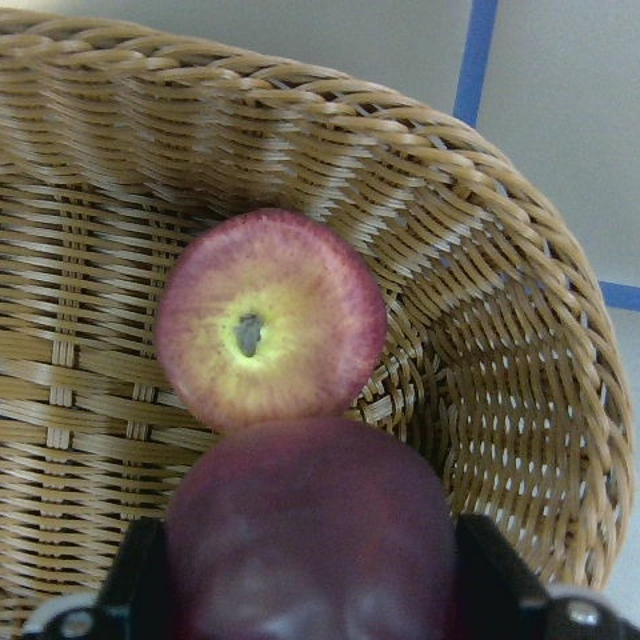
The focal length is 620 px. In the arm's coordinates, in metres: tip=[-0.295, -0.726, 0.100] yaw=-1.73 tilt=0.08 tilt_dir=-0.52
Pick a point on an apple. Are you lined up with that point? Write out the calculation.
Apple: pixel (272, 312)
Where the gripper would land: (307, 543)
Offset right in the picture ~ -0.007 m
Offset up in the picture ~ 0.060 m
Picture right, in the arm's axes = (cos(yaw), sin(yaw)) = (cos(-1.73), sin(-1.73)) = (-0.159, -0.987)
Picture up, in the arm's axes = (-sin(yaw), cos(yaw)) = (0.987, -0.159)
Move = offset right * picture right + offset up * picture up = -0.007 * (-0.159, -0.987) + 0.060 * (0.987, -0.159) = (0.060, -0.003) m
New position = tip + move = (-0.295, -0.726) + (0.060, -0.003) = (-0.235, -0.729) m
Distance to move = sqrt(0.060**2 + (-0.003)**2) = 0.060 m
Lined up (within 0.02 m)? 0.060 >= 0.02, so no
